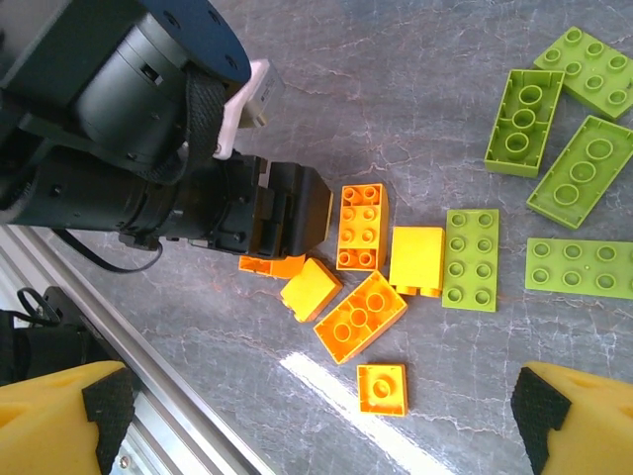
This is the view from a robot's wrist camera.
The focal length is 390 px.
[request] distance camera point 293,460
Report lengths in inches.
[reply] roughly 11.4 in
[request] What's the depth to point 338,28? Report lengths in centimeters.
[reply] roughly 34.8 cm
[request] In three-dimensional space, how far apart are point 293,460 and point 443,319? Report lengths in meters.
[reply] roughly 0.157 m
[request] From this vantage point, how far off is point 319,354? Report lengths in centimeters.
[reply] roughly 29.7 cm
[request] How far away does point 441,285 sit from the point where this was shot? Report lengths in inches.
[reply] roughly 9.6 in
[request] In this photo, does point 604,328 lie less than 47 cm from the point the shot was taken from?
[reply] yep
